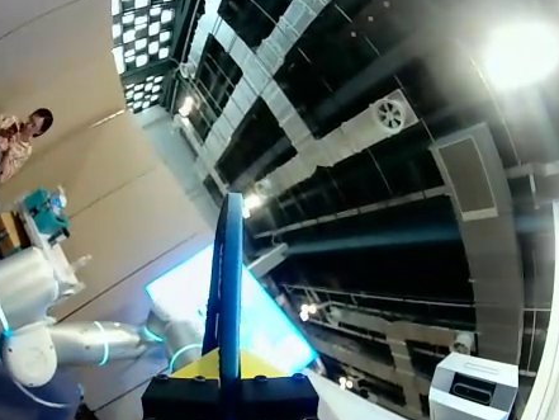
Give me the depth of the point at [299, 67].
Roughly 400 cm.
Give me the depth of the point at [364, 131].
Roughly 381 cm.
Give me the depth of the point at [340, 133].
Roughly 414 cm.
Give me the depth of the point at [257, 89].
Roughly 481 cm.
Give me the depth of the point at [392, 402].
Roughly 578 cm.
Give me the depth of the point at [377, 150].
Roughly 398 cm.
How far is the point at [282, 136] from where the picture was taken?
Roughly 506 cm.
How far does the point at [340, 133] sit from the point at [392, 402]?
Roughly 718 cm.
